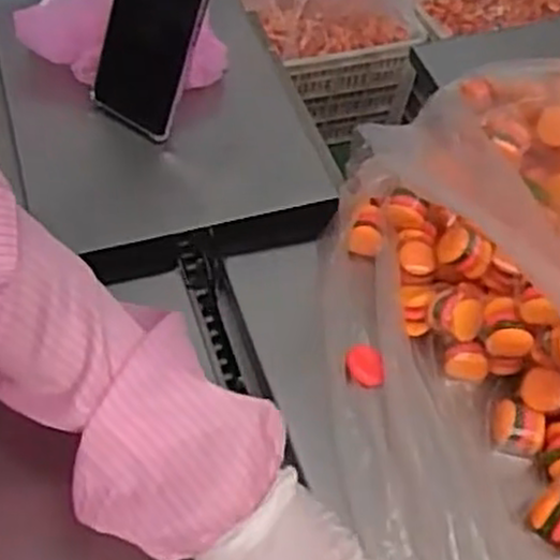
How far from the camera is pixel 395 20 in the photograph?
1656mm

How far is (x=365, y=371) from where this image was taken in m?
0.575

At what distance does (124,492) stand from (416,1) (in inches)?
58.84

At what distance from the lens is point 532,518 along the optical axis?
52.1cm

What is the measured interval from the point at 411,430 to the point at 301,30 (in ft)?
3.903

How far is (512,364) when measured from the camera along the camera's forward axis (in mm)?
573

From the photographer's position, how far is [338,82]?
5.392ft

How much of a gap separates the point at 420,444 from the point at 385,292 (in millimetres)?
109

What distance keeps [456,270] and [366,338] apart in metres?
0.080

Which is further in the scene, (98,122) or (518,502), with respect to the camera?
(98,122)

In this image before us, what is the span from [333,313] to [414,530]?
6.18 inches

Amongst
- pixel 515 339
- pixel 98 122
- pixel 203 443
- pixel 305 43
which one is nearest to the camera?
pixel 203 443

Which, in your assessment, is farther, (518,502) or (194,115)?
(194,115)

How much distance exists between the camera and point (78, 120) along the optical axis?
70.0cm

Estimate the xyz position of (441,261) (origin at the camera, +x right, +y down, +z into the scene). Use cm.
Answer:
(11.4, -1.4, 58.4)

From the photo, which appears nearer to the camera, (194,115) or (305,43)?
(194,115)

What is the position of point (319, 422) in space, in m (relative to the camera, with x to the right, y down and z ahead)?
(0.026, 0.095, 0.570)

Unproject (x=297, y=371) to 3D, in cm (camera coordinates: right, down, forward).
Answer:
(1.3, 6.4, 59.1)

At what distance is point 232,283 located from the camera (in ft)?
2.086

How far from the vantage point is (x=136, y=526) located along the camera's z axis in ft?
1.326

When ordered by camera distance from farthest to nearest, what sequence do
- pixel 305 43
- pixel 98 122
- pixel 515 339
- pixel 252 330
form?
1. pixel 305 43
2. pixel 98 122
3. pixel 252 330
4. pixel 515 339

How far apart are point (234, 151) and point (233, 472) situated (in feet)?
1.048

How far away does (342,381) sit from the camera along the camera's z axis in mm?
579
